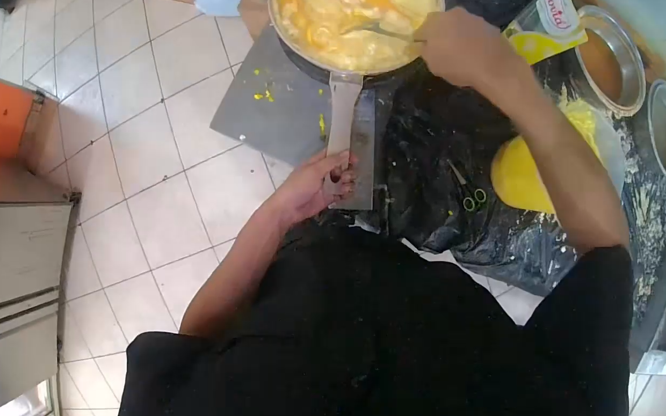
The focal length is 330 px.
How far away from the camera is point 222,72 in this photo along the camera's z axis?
145.3cm

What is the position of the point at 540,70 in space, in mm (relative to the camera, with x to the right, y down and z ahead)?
(536, -341, 668)

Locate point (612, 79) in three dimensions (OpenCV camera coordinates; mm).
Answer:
(819, -353, 647)

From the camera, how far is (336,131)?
48.4 cm

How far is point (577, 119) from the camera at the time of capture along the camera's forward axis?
479 millimetres

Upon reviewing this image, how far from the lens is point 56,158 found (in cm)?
139.0

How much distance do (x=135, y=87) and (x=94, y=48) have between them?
1.345 ft

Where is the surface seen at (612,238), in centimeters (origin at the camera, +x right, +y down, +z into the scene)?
(28.0, 3.7, 24.2)

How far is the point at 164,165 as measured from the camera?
1457 millimetres

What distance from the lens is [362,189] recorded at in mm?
648

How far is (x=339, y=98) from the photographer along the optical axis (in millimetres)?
482

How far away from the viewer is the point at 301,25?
19.40 inches

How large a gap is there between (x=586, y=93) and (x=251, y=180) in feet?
4.481

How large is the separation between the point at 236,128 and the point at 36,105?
5.847ft

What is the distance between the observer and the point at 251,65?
0.679m

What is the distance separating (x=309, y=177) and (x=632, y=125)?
0.985m
